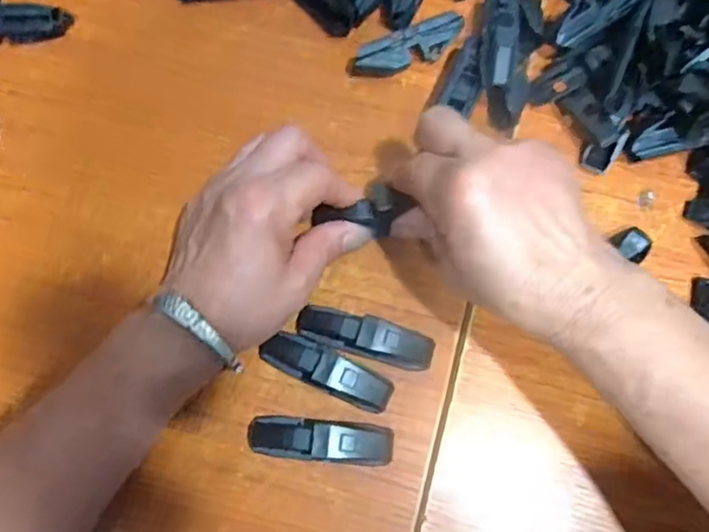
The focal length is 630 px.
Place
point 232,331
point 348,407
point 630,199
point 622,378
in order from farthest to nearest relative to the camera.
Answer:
point 630,199 → point 348,407 → point 232,331 → point 622,378

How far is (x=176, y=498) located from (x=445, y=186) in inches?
8.57

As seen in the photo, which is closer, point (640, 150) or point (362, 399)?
point (362, 399)

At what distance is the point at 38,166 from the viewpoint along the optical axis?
39.4 centimetres

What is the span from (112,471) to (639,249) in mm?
309

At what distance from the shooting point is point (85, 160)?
1.292 ft

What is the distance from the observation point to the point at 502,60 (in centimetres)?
36.7

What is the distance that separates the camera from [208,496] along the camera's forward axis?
1.099 ft

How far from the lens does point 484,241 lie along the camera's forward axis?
0.935 feet

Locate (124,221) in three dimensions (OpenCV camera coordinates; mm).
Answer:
(-139, -26, 385)

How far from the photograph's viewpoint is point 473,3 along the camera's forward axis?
42.2cm

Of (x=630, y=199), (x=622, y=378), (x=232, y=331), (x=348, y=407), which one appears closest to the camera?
(x=622, y=378)

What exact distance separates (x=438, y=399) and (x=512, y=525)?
0.250 feet

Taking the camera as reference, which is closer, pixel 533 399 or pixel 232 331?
pixel 232 331

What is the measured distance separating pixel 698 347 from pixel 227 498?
9.53 inches

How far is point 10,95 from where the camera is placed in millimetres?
402

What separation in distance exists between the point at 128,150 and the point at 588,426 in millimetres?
320

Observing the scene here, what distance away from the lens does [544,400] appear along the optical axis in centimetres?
34.9

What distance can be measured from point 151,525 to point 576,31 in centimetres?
37.8

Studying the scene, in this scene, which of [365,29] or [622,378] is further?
[365,29]

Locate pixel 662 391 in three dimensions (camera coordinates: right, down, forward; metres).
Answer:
(0.129, 0.052, 0.259)

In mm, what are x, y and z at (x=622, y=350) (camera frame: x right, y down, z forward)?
(115, 36, 267)

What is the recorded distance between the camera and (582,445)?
1.130ft
